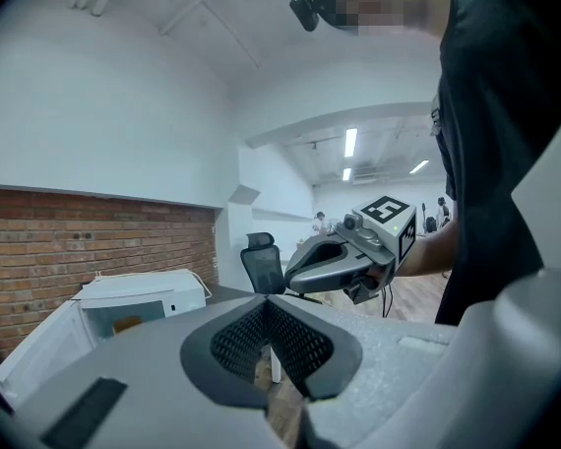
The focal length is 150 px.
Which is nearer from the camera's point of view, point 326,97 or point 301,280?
point 301,280

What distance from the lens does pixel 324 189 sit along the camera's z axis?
4.882m

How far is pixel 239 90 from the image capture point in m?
1.338

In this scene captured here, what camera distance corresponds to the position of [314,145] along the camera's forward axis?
284.9 centimetres

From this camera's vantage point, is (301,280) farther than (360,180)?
No

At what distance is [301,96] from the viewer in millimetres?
1062

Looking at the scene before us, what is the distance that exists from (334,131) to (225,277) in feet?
9.631

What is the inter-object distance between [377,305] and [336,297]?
1.962 ft

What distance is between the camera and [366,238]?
0.618ft

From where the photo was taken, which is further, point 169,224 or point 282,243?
point 282,243

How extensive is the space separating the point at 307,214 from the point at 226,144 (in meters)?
3.197

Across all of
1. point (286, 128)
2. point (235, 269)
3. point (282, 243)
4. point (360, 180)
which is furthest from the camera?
point (360, 180)

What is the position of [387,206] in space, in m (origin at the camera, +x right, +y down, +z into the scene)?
(0.167, -0.027, 0.207)

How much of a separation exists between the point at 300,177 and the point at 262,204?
7.348 ft

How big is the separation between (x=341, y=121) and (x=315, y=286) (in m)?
1.392

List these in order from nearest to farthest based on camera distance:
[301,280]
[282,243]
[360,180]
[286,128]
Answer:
1. [301,280]
2. [286,128]
3. [282,243]
4. [360,180]

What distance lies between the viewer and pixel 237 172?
125.3 centimetres

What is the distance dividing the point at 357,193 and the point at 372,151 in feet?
5.226

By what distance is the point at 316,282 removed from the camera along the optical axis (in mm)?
167

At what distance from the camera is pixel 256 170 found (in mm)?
1515

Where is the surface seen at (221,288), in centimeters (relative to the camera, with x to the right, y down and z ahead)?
(-40.5, 45.1, 95.6)

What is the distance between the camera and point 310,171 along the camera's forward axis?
4.227 meters

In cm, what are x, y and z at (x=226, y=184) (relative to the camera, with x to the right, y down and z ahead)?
(-49.6, -37.1, 129.5)
